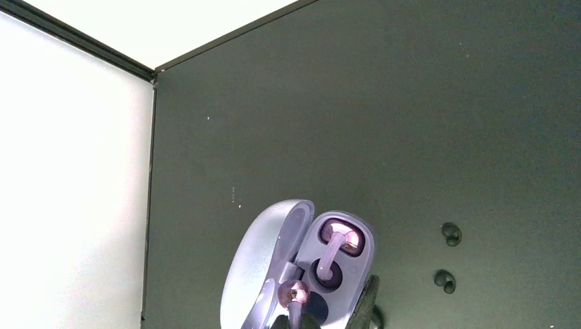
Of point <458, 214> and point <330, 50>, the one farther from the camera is point <330, 50>.
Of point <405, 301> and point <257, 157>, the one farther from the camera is point <257, 157>.
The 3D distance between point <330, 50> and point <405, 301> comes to 0.442 m.
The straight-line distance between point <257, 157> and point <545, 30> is 0.484 m.
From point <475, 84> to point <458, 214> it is 0.191 m.
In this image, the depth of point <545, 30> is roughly 0.398 m.
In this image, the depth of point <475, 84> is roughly 0.428 m.
